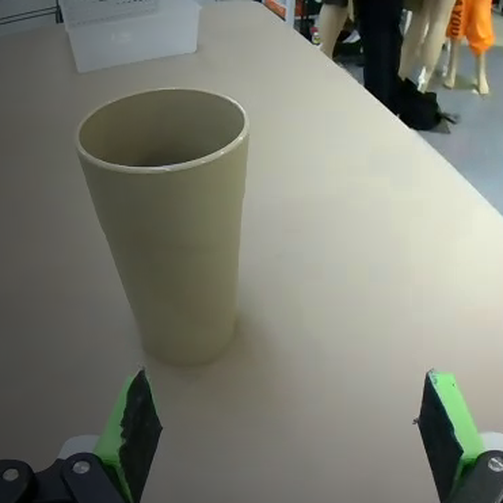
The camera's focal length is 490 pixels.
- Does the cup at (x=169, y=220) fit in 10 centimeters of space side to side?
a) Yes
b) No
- a
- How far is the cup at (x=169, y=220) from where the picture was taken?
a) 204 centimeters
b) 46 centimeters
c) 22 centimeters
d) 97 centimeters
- c
